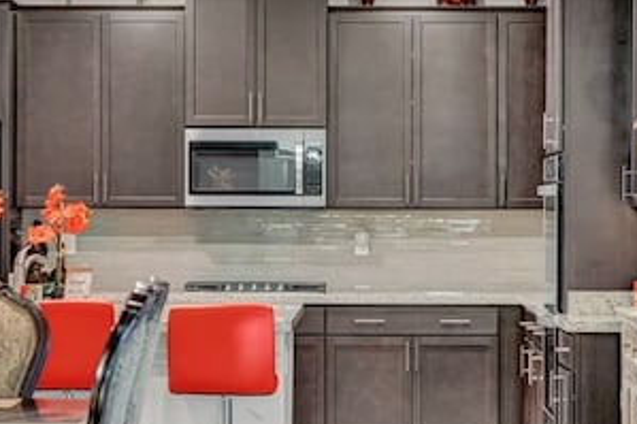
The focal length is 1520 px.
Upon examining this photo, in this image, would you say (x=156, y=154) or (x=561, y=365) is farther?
(x=156, y=154)

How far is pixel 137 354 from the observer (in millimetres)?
4348

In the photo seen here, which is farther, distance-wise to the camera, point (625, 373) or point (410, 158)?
point (410, 158)

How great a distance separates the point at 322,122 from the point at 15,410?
416cm

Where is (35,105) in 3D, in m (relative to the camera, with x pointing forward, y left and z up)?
(8.59, 1.60, 0.60)

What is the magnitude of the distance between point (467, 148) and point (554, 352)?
177cm

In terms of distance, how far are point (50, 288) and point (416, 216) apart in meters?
2.36

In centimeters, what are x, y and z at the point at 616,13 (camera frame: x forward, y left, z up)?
(710, -140, 93)

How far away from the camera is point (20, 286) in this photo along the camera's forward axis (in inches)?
307

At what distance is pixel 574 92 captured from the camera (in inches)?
280

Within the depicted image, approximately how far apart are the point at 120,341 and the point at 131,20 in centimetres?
483

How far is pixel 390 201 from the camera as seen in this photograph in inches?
341

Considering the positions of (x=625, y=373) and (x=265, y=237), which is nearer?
(x=625, y=373)

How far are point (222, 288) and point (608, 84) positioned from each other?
2713mm

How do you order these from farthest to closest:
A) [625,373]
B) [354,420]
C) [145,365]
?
[354,420], [625,373], [145,365]

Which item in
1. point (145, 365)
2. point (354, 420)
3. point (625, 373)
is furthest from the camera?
point (354, 420)

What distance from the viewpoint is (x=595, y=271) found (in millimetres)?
7112

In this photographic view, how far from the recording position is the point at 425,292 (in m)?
8.54

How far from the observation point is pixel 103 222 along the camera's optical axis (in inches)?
352

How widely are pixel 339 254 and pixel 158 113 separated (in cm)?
136

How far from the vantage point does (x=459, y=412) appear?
834 cm

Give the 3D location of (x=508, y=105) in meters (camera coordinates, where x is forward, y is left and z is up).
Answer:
(8.60, -1.08, 0.60)

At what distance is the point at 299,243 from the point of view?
8.99 metres
